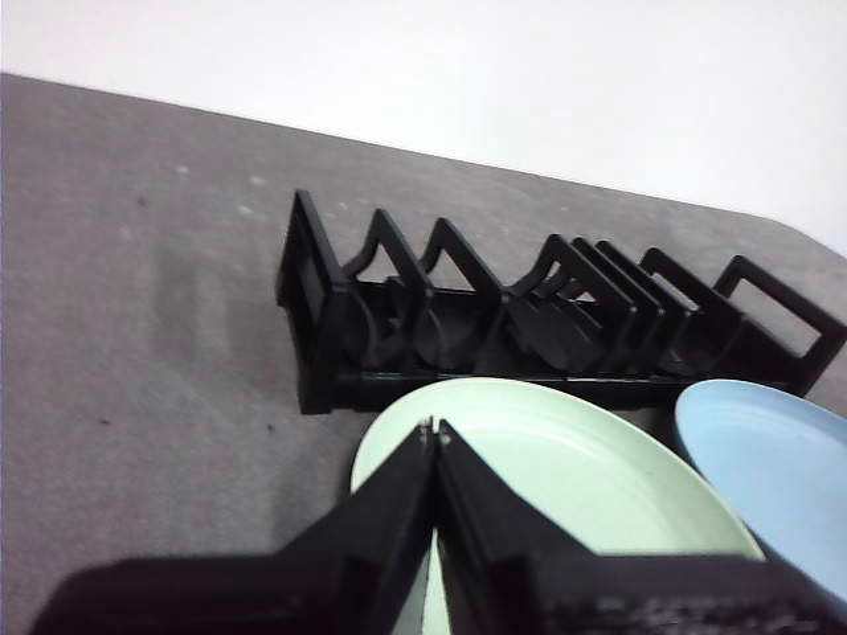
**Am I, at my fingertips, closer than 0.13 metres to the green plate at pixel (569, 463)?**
No

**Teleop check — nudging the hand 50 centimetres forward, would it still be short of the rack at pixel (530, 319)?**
No

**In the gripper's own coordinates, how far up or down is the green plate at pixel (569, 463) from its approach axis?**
Down: 0.128 metres

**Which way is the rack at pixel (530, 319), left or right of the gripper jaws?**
Right

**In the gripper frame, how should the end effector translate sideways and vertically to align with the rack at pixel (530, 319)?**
Right: 0.071 metres, down: 0.084 metres

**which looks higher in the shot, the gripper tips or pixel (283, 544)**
The gripper tips

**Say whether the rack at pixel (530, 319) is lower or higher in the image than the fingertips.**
Higher

